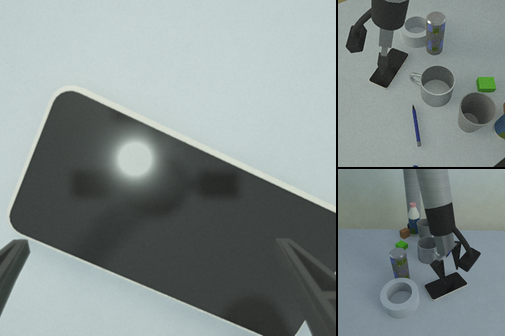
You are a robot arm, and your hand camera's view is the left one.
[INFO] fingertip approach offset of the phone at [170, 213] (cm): 3.6
